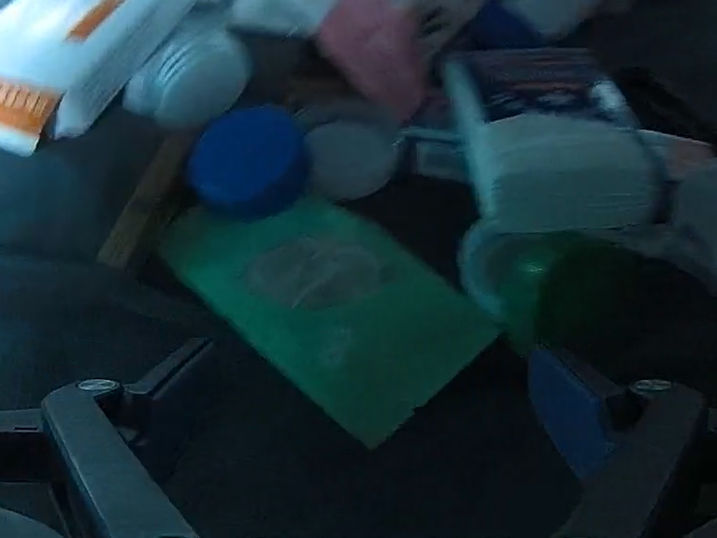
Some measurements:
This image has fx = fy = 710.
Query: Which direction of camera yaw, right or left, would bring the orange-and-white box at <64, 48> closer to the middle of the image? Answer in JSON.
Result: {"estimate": "left"}
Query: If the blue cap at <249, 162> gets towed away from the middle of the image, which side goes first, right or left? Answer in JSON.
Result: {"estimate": "left"}
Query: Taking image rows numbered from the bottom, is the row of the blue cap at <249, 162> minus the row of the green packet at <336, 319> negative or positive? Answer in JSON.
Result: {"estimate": "positive"}
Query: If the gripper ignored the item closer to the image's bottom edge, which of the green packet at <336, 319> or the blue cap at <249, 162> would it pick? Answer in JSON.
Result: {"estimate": "the blue cap"}
